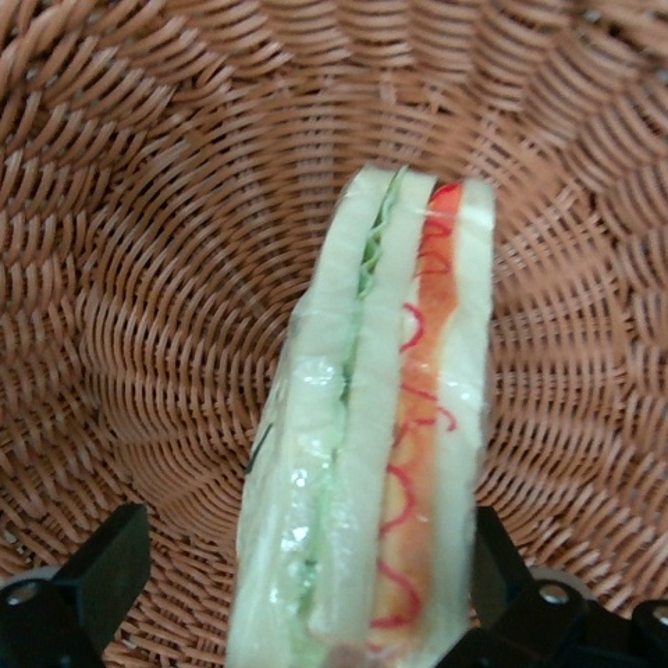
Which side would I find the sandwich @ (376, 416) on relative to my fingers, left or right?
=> right
